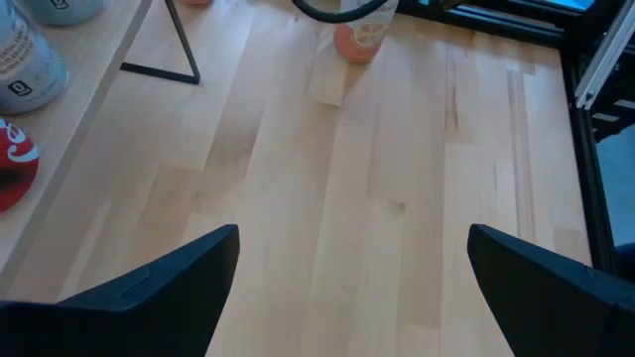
Depth of the point at <63, 97> from the viewer, in cm? Roughly is fine. Number only.
21
Camera distance of the point at <262, 129>, in cm? Roughly is fine. Number only.
39
please estimate depth for the point at <571, 242>
(Unit: cm) Roughly is fine. Number only.
39
closer to camera: the point at <508, 192> or the point at <171, 321>?
point at <171, 321>
Which lies at a shorter distance from the camera: the point at <558, 132> or the point at <208, 305>?
point at <208, 305>
Q: distance between the point at <208, 305> and the point at <508, 192>, in cm? Roughly is fine. Number only.
41
